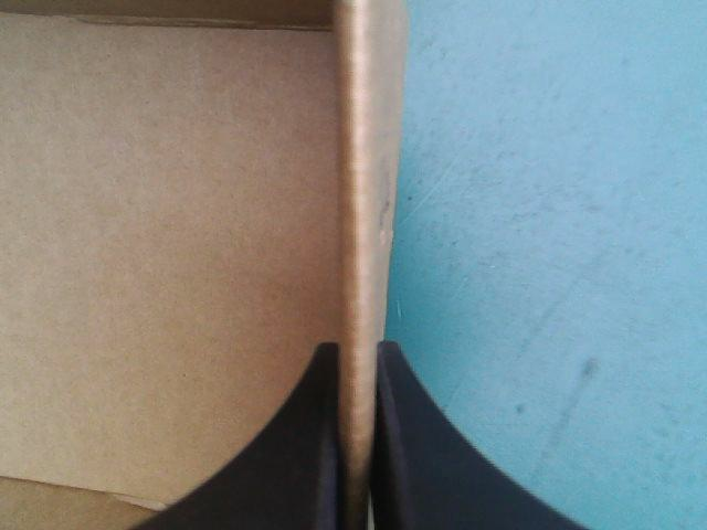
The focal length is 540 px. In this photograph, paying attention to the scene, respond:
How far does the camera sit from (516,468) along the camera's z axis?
0.27m

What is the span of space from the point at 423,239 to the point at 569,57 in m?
0.11

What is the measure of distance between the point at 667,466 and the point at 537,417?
6.5cm

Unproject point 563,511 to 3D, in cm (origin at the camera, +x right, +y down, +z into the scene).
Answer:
(10.4, 13.4, 27.0)

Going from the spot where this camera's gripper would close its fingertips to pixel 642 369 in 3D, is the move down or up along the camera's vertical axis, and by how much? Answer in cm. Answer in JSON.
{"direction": "down", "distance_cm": 3.0}

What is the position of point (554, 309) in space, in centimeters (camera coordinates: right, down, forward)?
(9.8, 3.4, 26.7)

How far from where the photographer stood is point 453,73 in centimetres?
26.5

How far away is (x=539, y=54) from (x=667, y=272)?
4.72 inches

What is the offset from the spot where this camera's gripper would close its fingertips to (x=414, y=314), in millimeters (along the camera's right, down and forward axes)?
(30, 5, 152)

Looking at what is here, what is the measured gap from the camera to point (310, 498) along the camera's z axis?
0.214ft

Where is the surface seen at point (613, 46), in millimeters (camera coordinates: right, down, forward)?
(122, -90, 257)

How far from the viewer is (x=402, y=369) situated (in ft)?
0.35

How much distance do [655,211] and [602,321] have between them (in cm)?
5.8

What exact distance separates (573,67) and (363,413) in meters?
0.23

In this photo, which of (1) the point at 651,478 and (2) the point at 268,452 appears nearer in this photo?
(2) the point at 268,452

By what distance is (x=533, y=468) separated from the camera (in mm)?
271

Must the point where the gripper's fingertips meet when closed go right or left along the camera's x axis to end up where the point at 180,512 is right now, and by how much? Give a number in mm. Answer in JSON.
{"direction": "left", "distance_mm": 20}

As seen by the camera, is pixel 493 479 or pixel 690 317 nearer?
pixel 493 479

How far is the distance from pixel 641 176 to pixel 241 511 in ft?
0.84

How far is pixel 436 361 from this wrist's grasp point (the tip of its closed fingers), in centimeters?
16.0

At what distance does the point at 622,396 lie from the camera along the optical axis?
26.6 cm

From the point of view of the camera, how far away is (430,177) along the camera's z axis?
27.0cm

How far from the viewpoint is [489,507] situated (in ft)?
0.21

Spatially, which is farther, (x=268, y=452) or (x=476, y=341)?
(x=476, y=341)

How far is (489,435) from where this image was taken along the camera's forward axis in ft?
0.89
